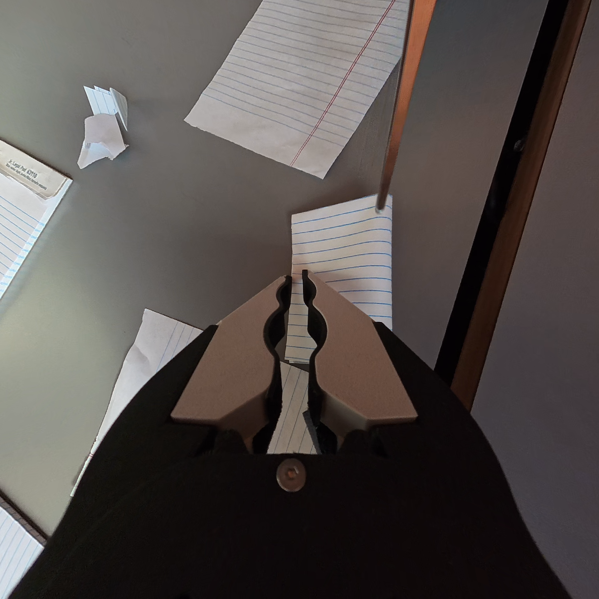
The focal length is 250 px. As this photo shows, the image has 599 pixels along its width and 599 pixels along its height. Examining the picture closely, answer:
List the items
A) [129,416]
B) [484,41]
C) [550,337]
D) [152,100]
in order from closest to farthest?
[129,416] → [550,337] → [484,41] → [152,100]

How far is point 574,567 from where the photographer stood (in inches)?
4.20

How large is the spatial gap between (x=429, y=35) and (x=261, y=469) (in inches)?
9.90

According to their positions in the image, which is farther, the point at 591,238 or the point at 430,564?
the point at 591,238

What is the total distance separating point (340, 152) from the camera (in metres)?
0.164

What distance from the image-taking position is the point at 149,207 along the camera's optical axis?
7.52 inches

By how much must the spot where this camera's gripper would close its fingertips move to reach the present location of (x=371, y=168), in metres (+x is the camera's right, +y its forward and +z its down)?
(0.046, 0.005, -0.068)

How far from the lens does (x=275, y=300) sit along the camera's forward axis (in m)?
0.109

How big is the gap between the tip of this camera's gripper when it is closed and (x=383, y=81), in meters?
0.141

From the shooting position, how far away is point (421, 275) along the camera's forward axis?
0.140 meters

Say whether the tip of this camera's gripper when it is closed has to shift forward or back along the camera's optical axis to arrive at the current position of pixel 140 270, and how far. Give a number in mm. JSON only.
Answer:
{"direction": "forward", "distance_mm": 31}

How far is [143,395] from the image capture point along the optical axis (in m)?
0.070

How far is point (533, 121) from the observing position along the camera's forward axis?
5.56 inches

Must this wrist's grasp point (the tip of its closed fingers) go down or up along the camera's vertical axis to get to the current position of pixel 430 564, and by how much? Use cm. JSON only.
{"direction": "down", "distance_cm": 5.6}

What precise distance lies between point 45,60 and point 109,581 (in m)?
0.417

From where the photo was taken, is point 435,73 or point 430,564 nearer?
point 430,564

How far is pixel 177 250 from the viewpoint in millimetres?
179

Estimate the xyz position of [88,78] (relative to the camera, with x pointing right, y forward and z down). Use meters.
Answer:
(-0.195, 0.232, -0.204)

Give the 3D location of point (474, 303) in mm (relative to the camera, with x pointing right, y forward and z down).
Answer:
(93, 133, 2)

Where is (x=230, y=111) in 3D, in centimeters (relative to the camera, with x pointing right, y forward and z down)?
(-5.2, 19.0, -14.2)

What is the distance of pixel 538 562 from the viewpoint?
4.2cm

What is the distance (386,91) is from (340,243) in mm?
106

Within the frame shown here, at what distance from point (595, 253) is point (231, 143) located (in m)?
0.224

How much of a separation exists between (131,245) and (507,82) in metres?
0.266

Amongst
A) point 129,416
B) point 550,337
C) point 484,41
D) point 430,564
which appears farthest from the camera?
point 484,41

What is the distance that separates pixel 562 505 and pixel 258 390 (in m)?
0.149

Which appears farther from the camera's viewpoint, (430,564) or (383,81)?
(383,81)
